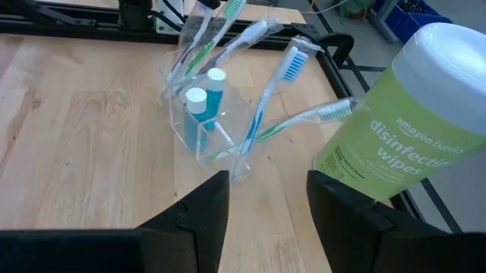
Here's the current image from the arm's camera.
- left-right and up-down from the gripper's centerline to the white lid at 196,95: 6.4 cm left, 0.4 cm up
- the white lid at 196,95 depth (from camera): 27.2 cm
